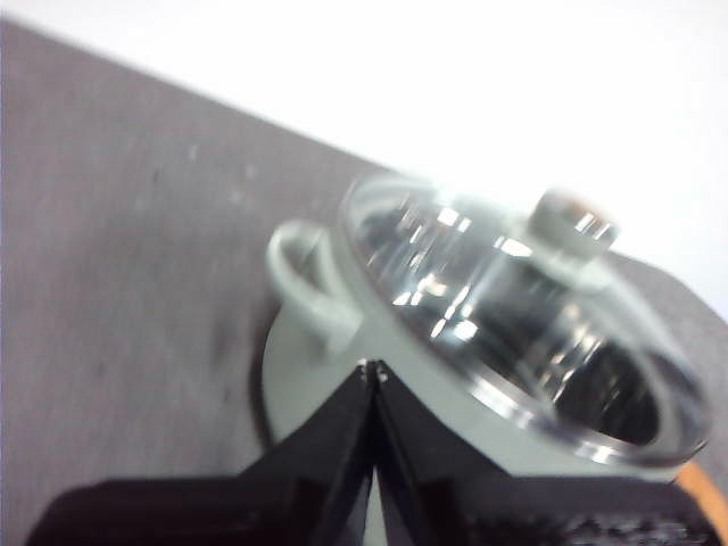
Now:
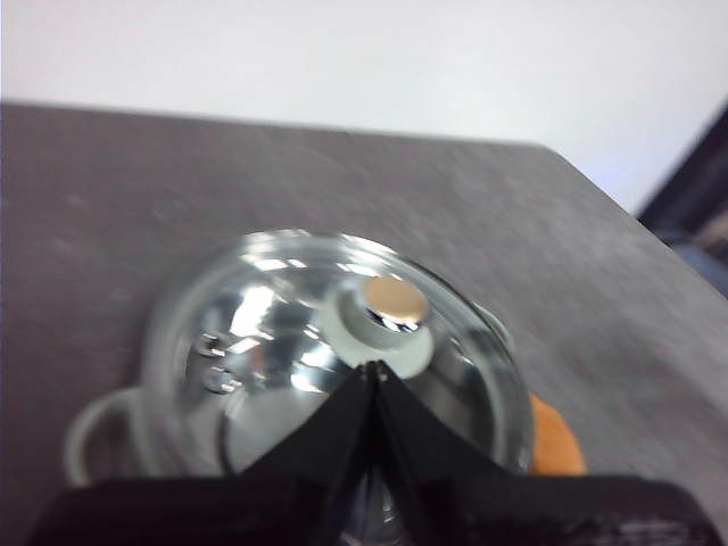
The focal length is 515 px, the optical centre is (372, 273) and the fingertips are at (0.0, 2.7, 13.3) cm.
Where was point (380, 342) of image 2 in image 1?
[568, 245]
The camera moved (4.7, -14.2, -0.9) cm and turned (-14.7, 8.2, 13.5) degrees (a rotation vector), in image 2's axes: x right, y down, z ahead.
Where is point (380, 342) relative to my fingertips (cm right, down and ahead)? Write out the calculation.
Match in image 1: (568, 245)
Lens distortion: small
With the camera's turn undone = (568, 245) rotated by (14.7, -8.2, -13.5) degrees = (469, 75)
Disparity in y = 75 − 342 = -267 px
Pixels from centre = 75 − 273 = -198 px
Depth = (focal length × move down − pixels from centre × move ahead) ÷ disparity = (515 × (-14.2) − (-198) × (-0.9)) ÷ (-267) = (-7313 − 178.2) ÷ (-267) = -7491.2 ÷ (-267) = 28.1 cm
Right of the camera = (x − centre x) × depth ÷ focal length = (380 − 372) × 28.1 ÷ 515 = 0.4 cm
Down from the camera = (y − centre y) × depth ÷ focal length = (342 − 273) × 28.1 ÷ 515 = 3.8 cm
Offset = (right, down, depth) − fingertips = (0.4, 3.8, 28.1) − (0.0, 2.7, 13.3) = (0.4, 1.1, 14.8) cm
Between the fingers? no
